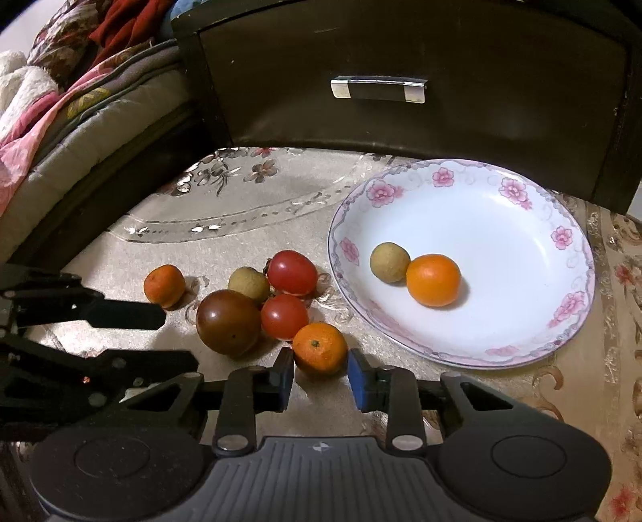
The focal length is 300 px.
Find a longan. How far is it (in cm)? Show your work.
Location: (389, 262)
Endpoints: (383, 282), (394, 243)
Apparent size = √((394 − 383)² + (282 − 243)²) = 41 px
Physical size ≈ 2.5 cm
Depth = focal length × physical size / apparent size = 300 × 2.5 / 41 = 18.3 cm
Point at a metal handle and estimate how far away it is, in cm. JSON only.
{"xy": [377, 90], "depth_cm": 22.4}
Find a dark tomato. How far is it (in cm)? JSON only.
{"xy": [228, 322], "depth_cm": 16.5}
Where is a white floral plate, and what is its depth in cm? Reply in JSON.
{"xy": [522, 217], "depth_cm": 19.1}
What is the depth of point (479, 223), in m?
0.204
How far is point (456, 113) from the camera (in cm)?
21.9
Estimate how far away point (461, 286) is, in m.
0.178
